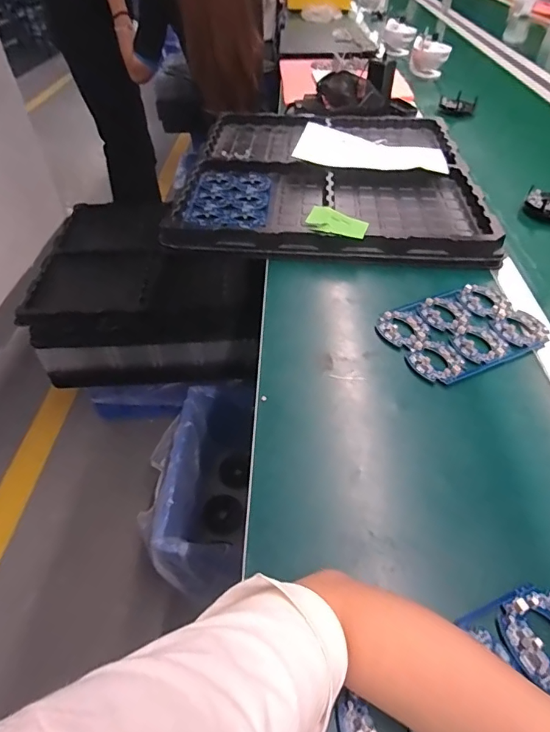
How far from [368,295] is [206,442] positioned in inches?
23.16

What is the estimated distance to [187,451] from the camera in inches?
39.56

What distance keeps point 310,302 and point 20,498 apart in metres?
1.073

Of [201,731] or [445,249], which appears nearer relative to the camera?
[201,731]

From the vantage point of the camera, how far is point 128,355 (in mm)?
1047

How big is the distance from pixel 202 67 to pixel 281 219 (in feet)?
2.737

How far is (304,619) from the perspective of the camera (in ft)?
0.832

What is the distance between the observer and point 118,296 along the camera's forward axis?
1.066m

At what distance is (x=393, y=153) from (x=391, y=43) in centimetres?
113.7

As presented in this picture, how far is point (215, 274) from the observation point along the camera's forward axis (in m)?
1.121

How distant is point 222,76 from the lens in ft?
4.123

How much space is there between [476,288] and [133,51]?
1.365 m

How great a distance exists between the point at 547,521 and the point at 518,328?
0.855 feet

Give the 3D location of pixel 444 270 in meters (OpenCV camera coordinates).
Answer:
(0.267, -0.151, 0.678)

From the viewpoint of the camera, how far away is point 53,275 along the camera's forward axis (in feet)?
3.547

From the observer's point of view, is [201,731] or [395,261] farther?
[395,261]

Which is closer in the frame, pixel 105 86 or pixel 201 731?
pixel 201 731

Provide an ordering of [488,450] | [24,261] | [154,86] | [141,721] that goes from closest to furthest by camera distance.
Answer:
[141,721]
[488,450]
[24,261]
[154,86]

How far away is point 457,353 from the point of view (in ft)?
1.755

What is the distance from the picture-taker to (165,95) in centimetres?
239.2

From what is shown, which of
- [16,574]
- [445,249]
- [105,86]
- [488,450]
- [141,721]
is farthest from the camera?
[105,86]

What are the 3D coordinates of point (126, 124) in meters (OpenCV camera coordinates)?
(-0.608, -0.992, 1.778)

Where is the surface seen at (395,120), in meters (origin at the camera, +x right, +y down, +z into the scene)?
(0.295, -0.598, 1.052)
